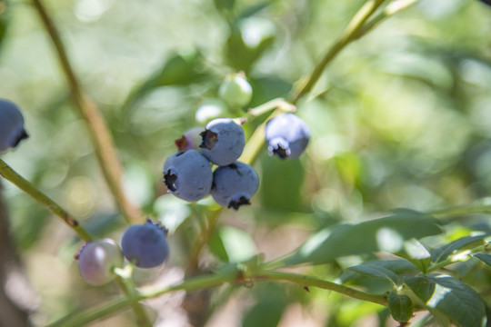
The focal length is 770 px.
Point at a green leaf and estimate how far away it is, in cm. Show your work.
Position in the image: (364, 238)
Edges: (285, 262), (436, 222)
Size in pixels = √((436 − 285)² + (262 − 222)²) = 156 px
Actual size ≈ 4.5 cm
Distance from the camera = focal length × actual size ÷ size in pixels = 770 × 4.5 ÷ 156 = 22.2 cm
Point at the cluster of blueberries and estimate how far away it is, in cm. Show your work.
Position in the image: (225, 156)
Edges: (164, 182), (307, 129)
Size in pixels = √((307 − 164)² + (182 − 129)²) = 153 px
Actual size ≈ 4.2 cm
Distance from the camera = focal length × actual size ÷ size in pixels = 770 × 4.2 ÷ 153 = 21.1 cm
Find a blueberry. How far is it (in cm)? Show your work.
Position in the image: (188, 174)
Edges: (174, 153), (203, 197)
Size in pixels = √((203 − 174)² + (197 − 153)²) = 53 px
Actual size ≈ 1.4 cm
Distance from the camera = focal length × actual size ÷ size in pixels = 770 × 1.4 ÷ 53 = 20.3 cm
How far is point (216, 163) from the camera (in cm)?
21.1
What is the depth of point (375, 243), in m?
0.218
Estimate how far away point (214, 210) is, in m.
0.263
